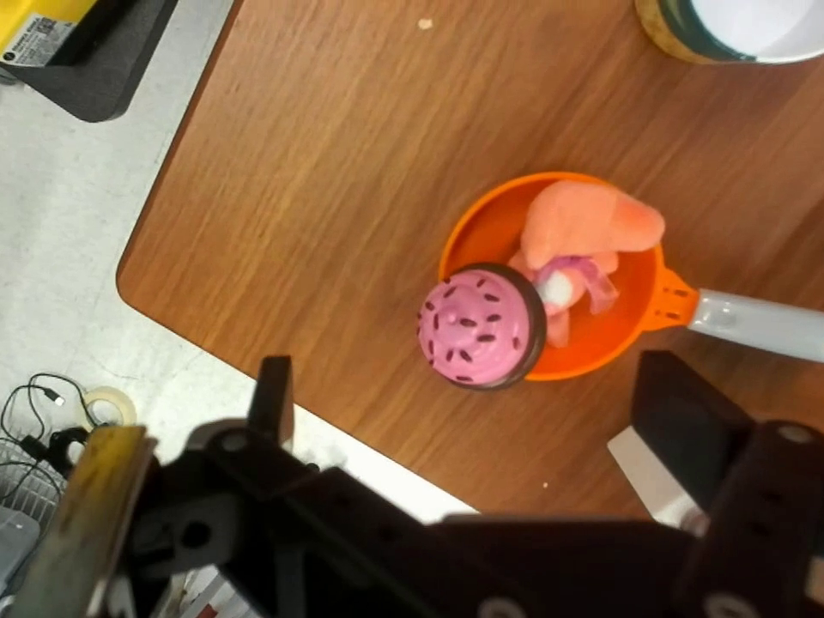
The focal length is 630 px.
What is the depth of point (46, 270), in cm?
118.7
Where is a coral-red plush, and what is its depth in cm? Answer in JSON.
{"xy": [581, 224], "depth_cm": 23.1}
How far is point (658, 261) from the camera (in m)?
0.248
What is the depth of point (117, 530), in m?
0.088
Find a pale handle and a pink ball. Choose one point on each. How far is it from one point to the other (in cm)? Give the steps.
Pale handle: pixel (782, 326), depth ≈ 23.9 cm
Pink ball: pixel (475, 326), depth ≈ 22.2 cm
Difference across the image ≈ 12.0 cm
Depth difference = 23.9 − 22.2 = 1.7 cm
Total distance = √(difference across the image² + depth difference²) = √(12.0² + 1.7²) = 12.1 cm
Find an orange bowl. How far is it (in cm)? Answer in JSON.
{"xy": [581, 366], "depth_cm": 26.9}
